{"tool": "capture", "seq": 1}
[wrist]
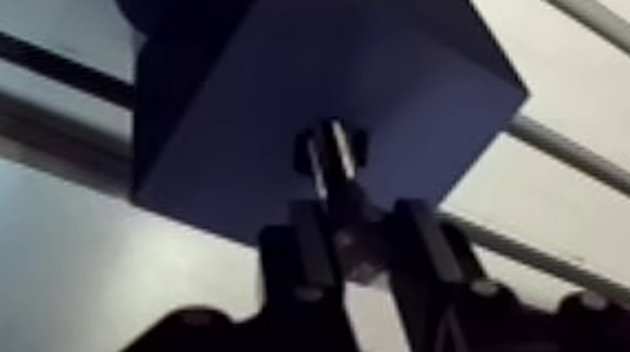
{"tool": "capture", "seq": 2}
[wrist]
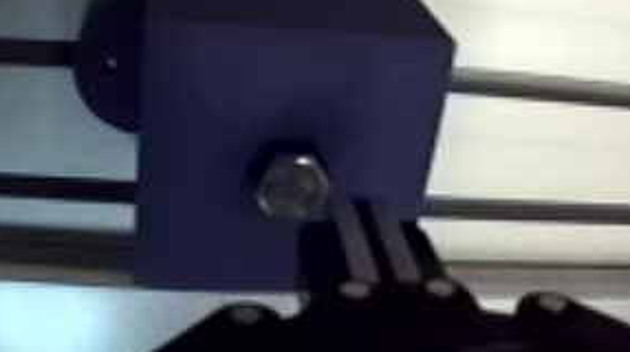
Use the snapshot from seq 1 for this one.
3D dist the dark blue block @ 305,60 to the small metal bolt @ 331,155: 2.3 cm
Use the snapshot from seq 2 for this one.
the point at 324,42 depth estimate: 19.6 cm
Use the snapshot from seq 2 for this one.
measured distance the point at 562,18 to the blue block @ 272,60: 12.9 cm
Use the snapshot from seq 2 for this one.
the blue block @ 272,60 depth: 19.6 cm
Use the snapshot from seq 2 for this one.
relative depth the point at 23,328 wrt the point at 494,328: 16.4 cm
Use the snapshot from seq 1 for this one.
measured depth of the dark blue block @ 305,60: 19.1 cm
